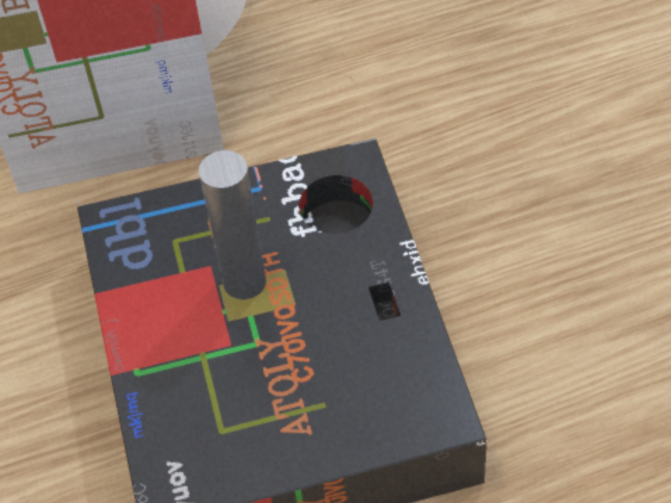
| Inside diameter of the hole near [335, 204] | 2.5 centimetres |
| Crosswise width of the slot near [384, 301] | 0.7 centimetres |
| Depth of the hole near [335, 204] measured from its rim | 1.4 centimetres |
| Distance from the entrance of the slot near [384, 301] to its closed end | 1.0 centimetres |
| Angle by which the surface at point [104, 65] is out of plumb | 0 degrees |
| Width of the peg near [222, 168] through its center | 1.4 centimetres |
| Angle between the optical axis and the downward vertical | 37 degrees |
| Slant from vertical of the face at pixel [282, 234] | 90 degrees |
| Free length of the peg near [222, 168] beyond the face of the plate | 5.6 centimetres |
